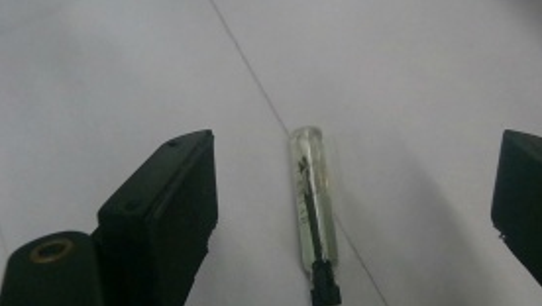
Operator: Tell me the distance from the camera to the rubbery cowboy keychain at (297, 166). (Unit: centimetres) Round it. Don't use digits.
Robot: not in frame
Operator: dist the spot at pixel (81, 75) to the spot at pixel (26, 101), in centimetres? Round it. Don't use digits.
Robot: two centimetres
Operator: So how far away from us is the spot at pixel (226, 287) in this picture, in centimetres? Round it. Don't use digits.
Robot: thirteen centimetres
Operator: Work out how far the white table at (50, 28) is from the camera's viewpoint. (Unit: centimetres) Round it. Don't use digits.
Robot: seventeen centimetres
